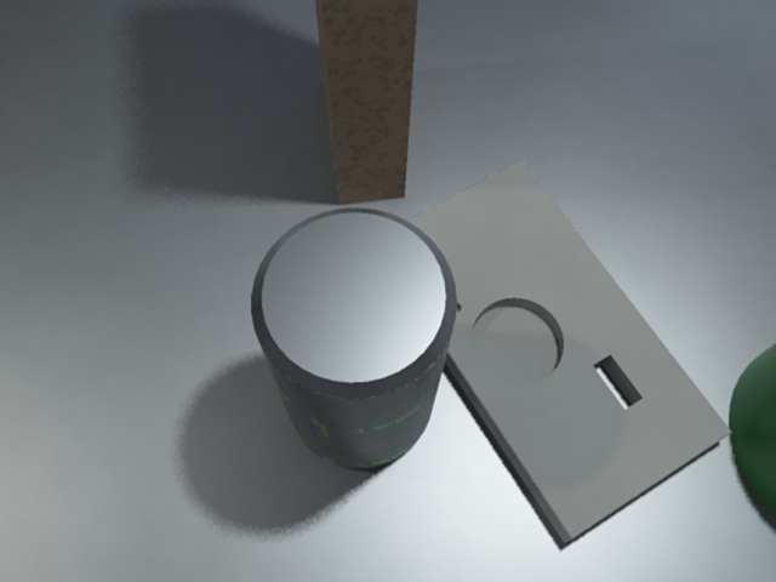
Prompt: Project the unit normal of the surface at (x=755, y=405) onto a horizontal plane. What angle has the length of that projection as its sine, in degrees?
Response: 90 deg

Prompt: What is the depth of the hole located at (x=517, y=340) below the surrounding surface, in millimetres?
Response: 9 millimeters

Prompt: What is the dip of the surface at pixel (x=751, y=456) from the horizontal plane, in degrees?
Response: 90 deg

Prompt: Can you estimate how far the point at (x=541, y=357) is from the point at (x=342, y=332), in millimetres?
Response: 148 millimeters

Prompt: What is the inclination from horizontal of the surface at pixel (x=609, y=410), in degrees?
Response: 0 deg

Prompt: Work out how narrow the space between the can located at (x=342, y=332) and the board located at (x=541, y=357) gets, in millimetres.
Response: 9 millimeters

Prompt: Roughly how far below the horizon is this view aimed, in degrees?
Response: 67 deg

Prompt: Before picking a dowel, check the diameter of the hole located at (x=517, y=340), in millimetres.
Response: 42 millimeters

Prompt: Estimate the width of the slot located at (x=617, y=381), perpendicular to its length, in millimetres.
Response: 10 millimeters

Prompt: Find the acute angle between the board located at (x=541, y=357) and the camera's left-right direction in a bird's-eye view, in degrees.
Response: 59 deg

